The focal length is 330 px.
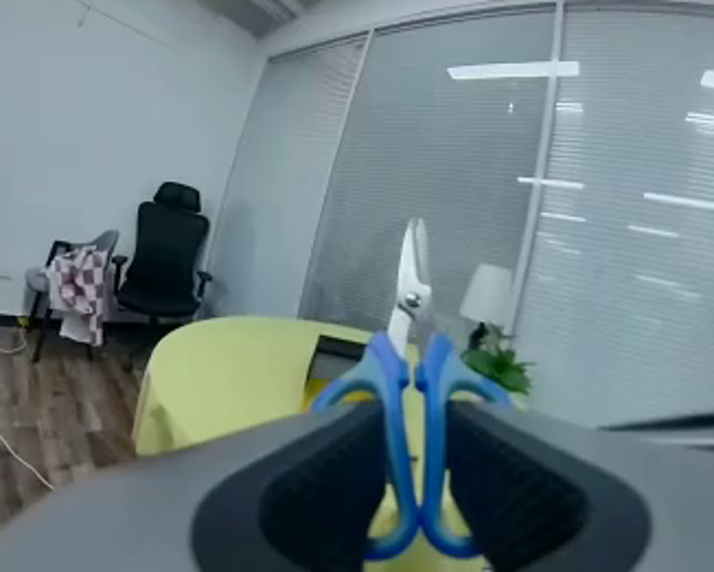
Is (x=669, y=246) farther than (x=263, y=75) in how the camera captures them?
No

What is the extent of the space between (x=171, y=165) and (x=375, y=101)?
1.636 m

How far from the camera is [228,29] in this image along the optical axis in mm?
2176

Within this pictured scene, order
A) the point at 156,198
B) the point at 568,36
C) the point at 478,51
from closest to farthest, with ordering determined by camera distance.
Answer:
the point at 568,36, the point at 478,51, the point at 156,198

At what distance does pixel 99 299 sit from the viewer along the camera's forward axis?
1.720 metres

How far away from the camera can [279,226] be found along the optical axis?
198.2 cm

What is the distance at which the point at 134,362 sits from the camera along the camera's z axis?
189.0 cm

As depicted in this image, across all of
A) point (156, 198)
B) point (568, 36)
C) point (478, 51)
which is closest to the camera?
point (568, 36)

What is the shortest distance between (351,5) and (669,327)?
8.304 ft

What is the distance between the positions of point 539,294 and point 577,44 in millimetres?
1083

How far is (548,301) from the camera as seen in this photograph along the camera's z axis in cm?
107.2

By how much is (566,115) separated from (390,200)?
2.807ft

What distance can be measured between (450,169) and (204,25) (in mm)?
2333

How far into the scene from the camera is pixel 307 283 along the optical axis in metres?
1.797

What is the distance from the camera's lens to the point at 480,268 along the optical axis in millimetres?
978

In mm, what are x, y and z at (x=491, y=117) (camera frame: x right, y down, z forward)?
(566, -716, 1210)

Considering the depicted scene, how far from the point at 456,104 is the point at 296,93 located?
1223mm

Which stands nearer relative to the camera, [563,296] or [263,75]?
[563,296]

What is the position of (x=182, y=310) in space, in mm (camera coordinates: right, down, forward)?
(-1127, 174, 2076)

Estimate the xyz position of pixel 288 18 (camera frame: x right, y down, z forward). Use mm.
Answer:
(-627, -2117, 2151)

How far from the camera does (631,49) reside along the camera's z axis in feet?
2.737

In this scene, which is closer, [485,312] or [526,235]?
[485,312]

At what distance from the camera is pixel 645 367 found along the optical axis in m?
0.861
